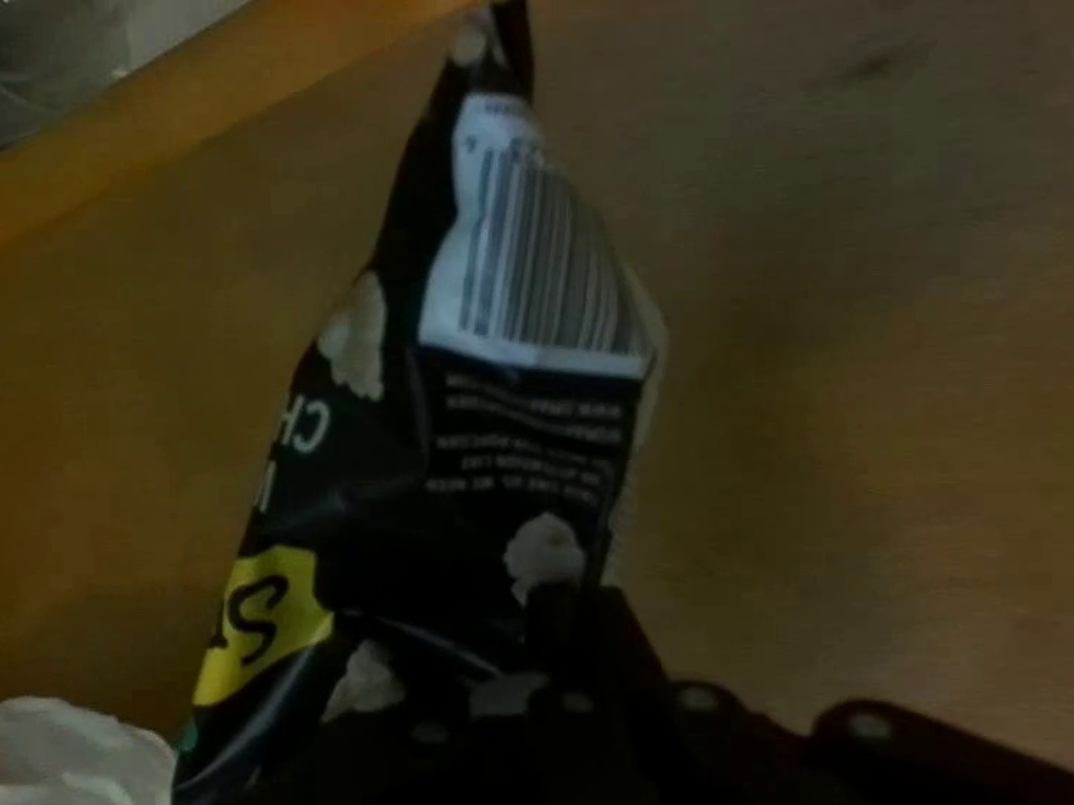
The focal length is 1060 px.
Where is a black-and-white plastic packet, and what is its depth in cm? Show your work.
Position in the image: (465, 407)
Edge pixels: (289, 393), (620, 498)
Size in pixels = sqrt((620 - 289)^2 + (498 - 393)^2) = 347 px
Actual size ≈ 4.9 cm
Distance from the camera = focal length * actual size / size in pixels = 1060 * 4.9 / 347 = 15.0 cm
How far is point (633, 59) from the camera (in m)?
0.343
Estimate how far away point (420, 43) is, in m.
0.385
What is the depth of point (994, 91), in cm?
29.2
